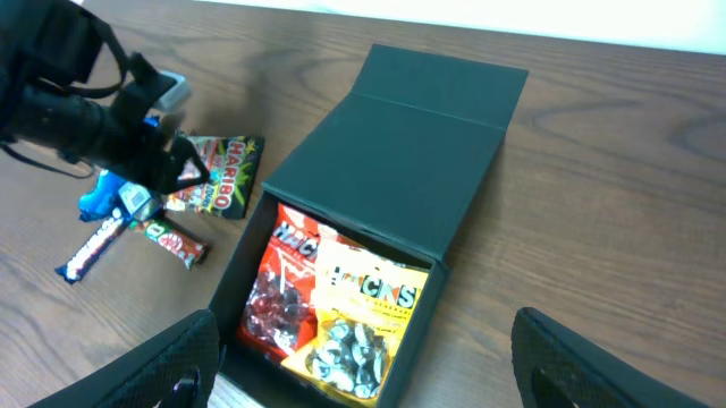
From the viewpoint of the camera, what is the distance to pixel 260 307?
0.395 meters

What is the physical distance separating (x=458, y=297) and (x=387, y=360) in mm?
94

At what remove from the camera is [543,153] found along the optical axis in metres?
0.384

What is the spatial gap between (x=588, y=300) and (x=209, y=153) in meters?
0.493

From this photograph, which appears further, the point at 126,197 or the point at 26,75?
the point at 126,197

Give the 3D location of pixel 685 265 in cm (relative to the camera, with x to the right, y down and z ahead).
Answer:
(28.4, 5.6, 31.8)

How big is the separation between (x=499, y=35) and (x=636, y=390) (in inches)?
18.20

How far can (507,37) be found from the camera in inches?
17.11

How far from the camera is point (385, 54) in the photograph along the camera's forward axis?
19.01 inches

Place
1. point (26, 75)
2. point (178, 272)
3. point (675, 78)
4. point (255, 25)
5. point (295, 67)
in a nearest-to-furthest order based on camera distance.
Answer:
1. point (26, 75)
2. point (675, 78)
3. point (178, 272)
4. point (295, 67)
5. point (255, 25)

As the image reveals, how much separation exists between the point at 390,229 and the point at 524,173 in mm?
163

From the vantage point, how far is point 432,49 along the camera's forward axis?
46.4 centimetres

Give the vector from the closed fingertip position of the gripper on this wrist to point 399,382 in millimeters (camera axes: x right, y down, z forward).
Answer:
(38, 134, 249)

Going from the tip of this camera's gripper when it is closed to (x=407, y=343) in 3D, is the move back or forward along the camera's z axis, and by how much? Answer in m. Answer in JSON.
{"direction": "forward", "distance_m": 0.231}

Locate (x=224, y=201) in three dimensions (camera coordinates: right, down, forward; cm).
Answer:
(-18.1, -0.1, 49.2)

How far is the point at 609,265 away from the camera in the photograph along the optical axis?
336 mm

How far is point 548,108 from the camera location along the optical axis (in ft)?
1.296

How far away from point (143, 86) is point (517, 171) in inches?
16.21

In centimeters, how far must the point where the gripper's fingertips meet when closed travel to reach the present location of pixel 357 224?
24.8

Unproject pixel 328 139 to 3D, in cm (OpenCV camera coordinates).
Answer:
(-3.5, -7.1, 42.0)

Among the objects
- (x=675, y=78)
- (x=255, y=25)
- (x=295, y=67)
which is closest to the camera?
(x=675, y=78)

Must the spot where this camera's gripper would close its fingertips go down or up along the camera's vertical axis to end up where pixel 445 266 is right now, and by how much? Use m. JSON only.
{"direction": "down", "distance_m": 0.026}

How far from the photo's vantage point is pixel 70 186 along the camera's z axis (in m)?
0.616

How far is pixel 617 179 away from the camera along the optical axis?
354 mm

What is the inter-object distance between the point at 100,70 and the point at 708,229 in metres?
0.917

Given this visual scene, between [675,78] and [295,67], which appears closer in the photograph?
[675,78]

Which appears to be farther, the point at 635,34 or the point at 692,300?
the point at 635,34
